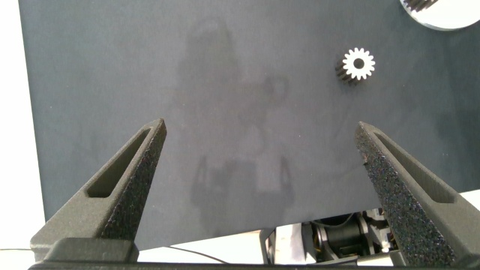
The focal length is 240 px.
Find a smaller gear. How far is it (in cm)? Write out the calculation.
Pixel: (354, 68)
Edges: (345, 58), (368, 75)
Span in pixels = sqrt((368 - 345)^2 + (75 - 58)^2) = 29 px
Actual span ≈ 3.9 cm
Distance = focal length * actual span / span in pixels = 240 * 3.9 / 29 = 32.3 cm
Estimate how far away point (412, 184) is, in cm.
8.4
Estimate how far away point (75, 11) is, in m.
0.337
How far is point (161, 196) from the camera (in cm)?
32.3
